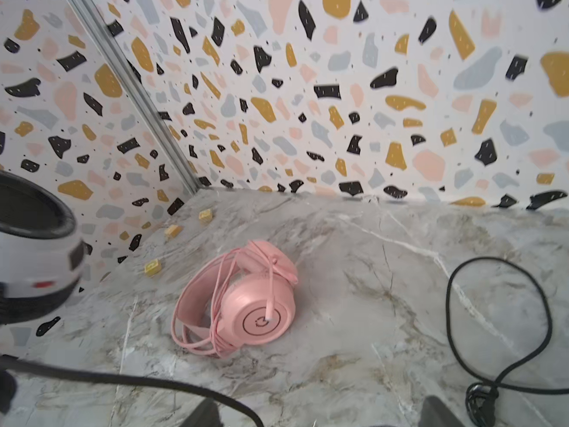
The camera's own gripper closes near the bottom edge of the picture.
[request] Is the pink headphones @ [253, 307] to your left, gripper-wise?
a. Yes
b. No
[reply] a
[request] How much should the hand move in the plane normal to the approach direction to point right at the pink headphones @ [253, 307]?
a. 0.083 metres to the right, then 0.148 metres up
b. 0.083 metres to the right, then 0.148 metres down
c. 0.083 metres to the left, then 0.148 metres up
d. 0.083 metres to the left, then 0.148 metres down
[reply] d
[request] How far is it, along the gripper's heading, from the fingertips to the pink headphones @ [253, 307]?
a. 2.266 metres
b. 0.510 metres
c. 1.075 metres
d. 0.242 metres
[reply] d
